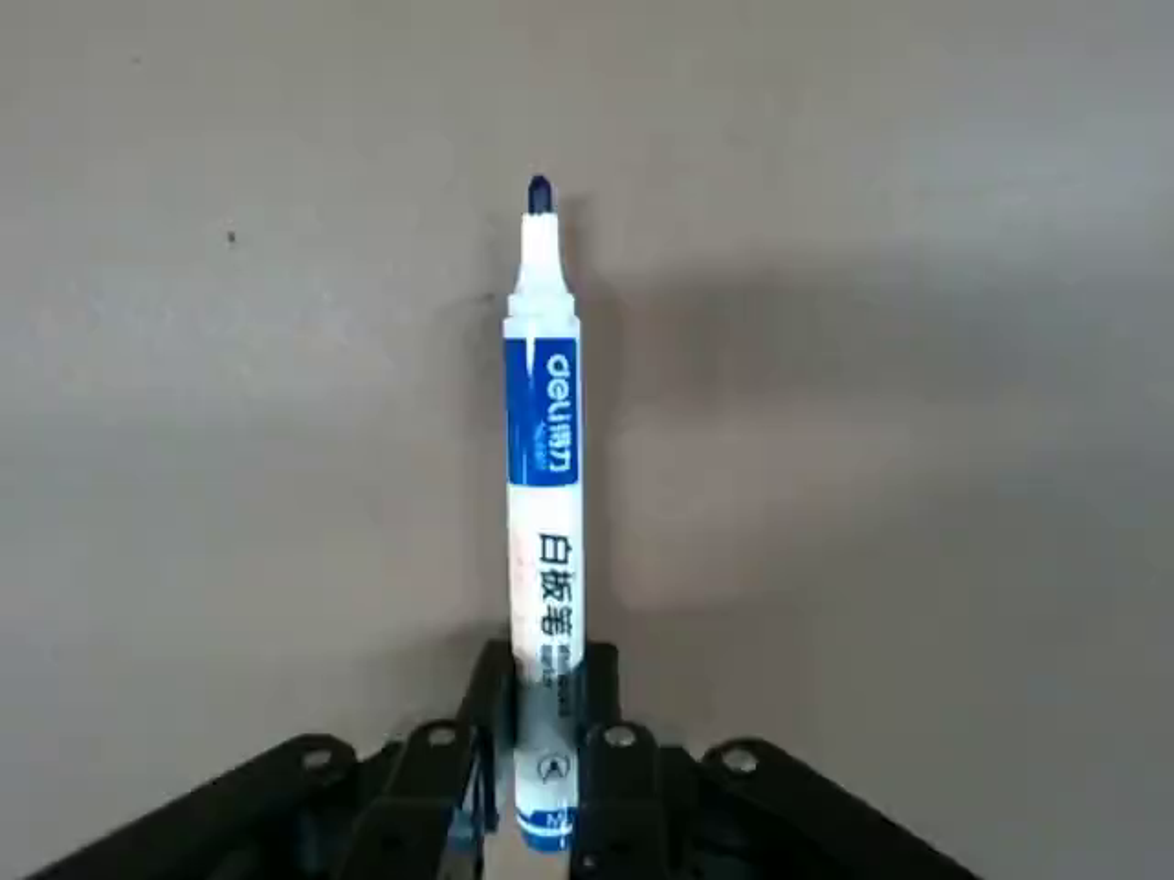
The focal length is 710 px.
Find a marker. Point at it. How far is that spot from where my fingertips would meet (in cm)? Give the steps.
Where the fingertips would meet: pixel (552, 681), depth ≈ 15.6 cm
Marker: pixel (543, 385), depth ≈ 12.7 cm
Ahead = object depth − fingertip depth = 12.7 − 15.6 = -2.9 cm
Right of the fingertips ≈ 0.0 cm
Down from the fingertips ≈ -6.2 cm
Straight-line distance = √(ahead² + right² + down²) = √((-2.9)² + 0.0² + (-6.2)²) = 6.8 cm
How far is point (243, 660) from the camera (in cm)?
16.7
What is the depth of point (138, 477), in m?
0.160
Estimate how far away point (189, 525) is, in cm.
16.2
